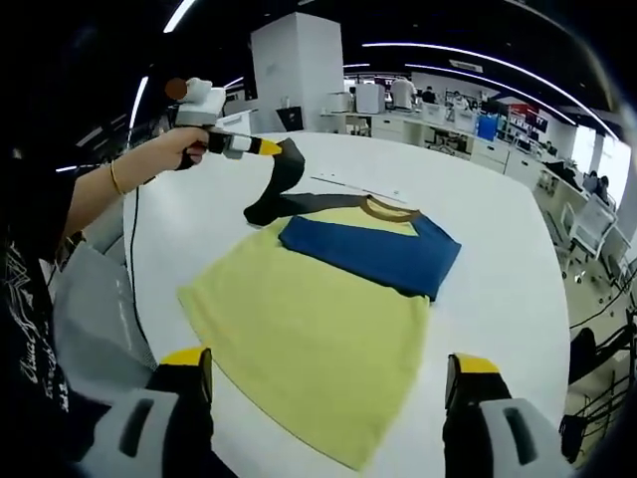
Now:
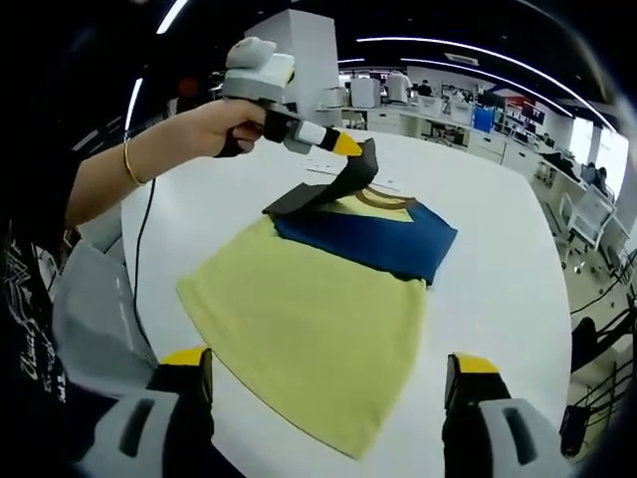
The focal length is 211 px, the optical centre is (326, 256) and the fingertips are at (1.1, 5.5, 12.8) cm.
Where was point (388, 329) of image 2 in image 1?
[391, 344]
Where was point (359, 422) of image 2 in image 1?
[360, 435]
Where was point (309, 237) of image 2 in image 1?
[313, 249]
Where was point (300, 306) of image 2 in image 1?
[303, 319]
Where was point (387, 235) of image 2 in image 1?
[391, 249]
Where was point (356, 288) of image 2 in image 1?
[360, 303]
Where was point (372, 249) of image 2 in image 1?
[376, 263]
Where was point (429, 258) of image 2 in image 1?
[433, 274]
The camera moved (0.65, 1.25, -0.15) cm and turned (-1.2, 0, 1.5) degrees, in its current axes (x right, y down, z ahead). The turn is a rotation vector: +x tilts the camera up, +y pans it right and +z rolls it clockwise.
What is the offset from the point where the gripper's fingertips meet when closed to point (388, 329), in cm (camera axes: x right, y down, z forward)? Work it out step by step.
Match in image 1: (391, 344)
Lens distortion: small
Corrected for the turn = (391, 344) rotated by (1.2, 0, -1.5) degrees = (393, 337)
Disparity in y = 337 - 329 = 8 px, too small to triangulate
Estimated depth ≈ 23.0 cm
Right of the camera ≈ 7.3 cm
Down from the camera ≈ 8.6 cm
From the fingertips = (right, down, depth) - fingertips = (7.3, 8.6, 23.0) - (1.1, 5.5, 12.8) = (6.2, 3.1, 10.2) cm
If I closed now, would that point be between the fingertips? no
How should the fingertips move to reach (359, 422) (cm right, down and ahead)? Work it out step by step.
Match in image 1: (360, 435)
Lens distortion: too large to triangulate
Estimated depth ≈ 15.7 cm
Right of the camera ≈ 3.2 cm
Down from the camera ≈ 16.4 cm
From the fingertips = (right, down, depth) - fingertips = (3.2, 16.4, 15.7) - (1.1, 5.5, 12.8) = (2.1, 10.9, 2.9) cm
If I closed now, would that point be between the fingertips? no
